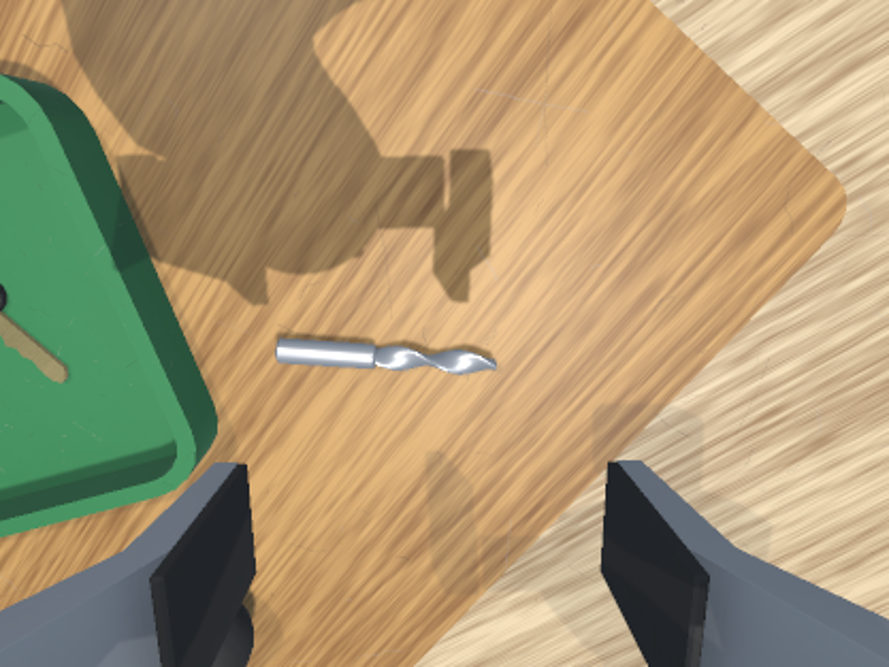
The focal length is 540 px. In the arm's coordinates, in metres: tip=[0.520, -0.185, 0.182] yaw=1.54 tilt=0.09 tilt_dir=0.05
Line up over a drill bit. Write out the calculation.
Drill bit: pixel (374, 354)
Going straight down, the gripper lands at: (422, 338)
Error right in the picture ≈ -0.018 m
Error up in the picture ≈ -0.004 m
Picture right, in the arm's axes = (cos(yaw), sin(yaw)) = (cos(1.54), sin(1.54)) = (0.031, 1.000)
Picture up, in the arm's axes = (-sin(yaw), cos(yaw)) = (-1.000, 0.031)
Move = error right × picture right + error up × picture up = -0.018 × (0.031, 1.000) + (-0.004) × (-1.000, 0.031) = (0.003, -0.018) m
New position = tip + move = (0.520, -0.185) + (0.003, -0.018) = (0.523, -0.203) m
Length of the move = √(0.003² + (-0.018)²) = 0.018 m
Lined up to begin with (within 0.02 m)? 0.018 < 0.02, so yes
